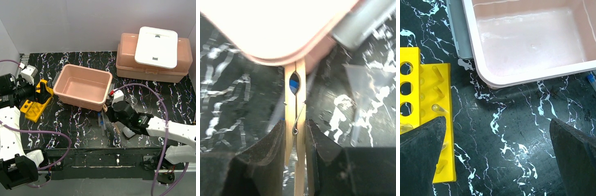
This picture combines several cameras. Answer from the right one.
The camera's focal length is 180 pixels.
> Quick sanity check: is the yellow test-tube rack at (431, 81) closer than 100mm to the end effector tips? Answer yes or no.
No.
